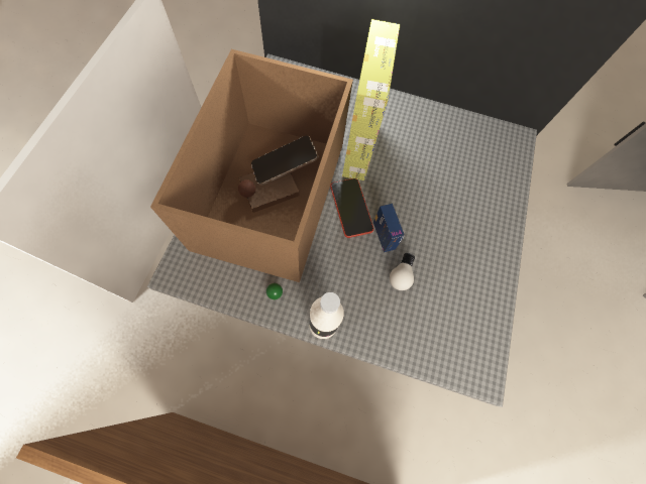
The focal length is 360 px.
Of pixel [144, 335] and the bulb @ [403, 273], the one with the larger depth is pixel [144, 335].
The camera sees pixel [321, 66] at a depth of 102.5 centimeters.
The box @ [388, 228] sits 77.0 centimeters from the camera.
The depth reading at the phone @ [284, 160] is 85.8 centimeters.
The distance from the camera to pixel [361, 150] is 79.8 centimeters.
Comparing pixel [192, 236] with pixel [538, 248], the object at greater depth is pixel [538, 248].
